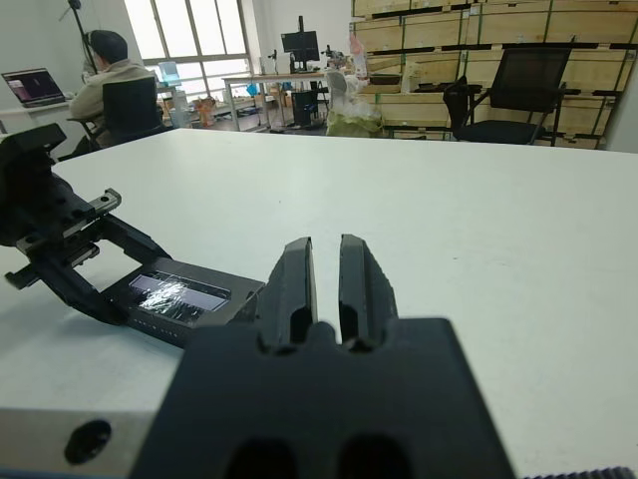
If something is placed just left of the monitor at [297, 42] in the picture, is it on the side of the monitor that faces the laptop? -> Yes.
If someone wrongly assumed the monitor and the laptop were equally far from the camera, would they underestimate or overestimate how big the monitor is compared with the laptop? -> Underestimate.
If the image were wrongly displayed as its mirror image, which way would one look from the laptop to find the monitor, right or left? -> Left.
